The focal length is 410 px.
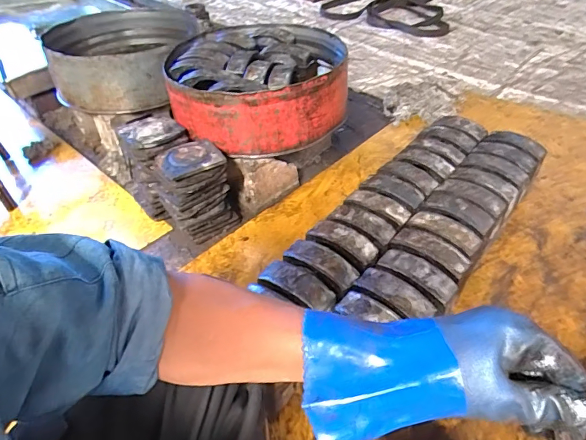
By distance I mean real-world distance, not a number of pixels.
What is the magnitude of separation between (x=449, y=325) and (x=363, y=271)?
0.57 m

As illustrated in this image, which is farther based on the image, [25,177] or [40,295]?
[25,177]

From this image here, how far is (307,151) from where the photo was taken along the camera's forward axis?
1.52m

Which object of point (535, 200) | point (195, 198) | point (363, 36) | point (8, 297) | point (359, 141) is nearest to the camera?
point (8, 297)

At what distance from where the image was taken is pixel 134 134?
1.19 m

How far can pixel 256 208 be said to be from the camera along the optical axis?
4.488 ft

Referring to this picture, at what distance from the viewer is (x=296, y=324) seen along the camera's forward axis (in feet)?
1.23

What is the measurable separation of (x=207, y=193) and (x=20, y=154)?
944mm

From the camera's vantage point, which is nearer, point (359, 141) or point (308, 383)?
point (308, 383)

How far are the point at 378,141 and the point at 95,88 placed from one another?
3.518 ft

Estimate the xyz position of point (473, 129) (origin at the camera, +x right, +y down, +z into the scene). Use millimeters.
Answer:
(579, -294, 1323)

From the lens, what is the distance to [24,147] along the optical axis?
5.323 feet

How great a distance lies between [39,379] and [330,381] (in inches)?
8.65

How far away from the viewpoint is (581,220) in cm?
126.8

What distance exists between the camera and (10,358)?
0.27m

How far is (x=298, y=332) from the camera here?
371mm

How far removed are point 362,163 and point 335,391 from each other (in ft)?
4.27

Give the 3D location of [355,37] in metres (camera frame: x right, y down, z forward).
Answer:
(0.398, -1.175, 2.587)

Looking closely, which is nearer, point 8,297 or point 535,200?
point 8,297

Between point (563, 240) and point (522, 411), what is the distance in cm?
107.9

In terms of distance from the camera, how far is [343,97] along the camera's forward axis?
4.083ft

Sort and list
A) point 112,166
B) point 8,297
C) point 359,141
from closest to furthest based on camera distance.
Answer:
point 8,297, point 112,166, point 359,141

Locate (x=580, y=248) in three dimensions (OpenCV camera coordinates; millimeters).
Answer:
(809, 76, 1188)
